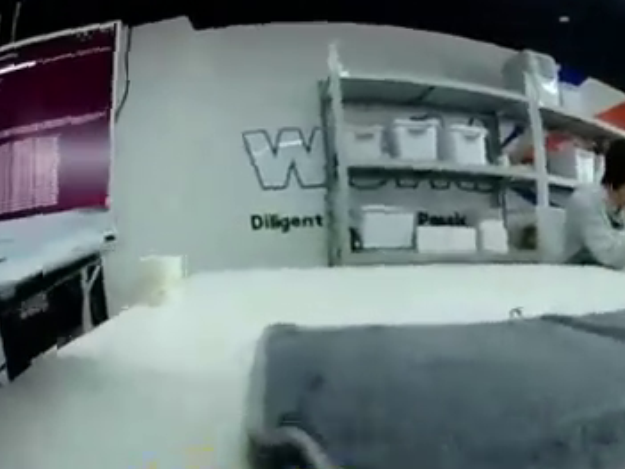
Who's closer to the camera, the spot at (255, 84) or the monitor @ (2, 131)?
The monitor @ (2, 131)
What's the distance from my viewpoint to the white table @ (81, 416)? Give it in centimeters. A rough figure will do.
22 centimeters
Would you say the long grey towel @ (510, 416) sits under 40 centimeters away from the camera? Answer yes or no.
Yes
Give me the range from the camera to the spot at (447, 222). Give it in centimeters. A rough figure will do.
295 centimeters
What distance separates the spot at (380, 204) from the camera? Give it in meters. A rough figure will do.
2.88 meters
